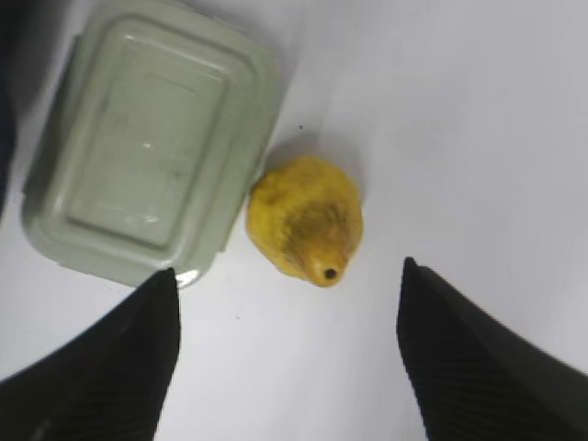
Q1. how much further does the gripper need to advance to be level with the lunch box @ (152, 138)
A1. around 12.5 cm

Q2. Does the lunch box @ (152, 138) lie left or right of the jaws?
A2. left

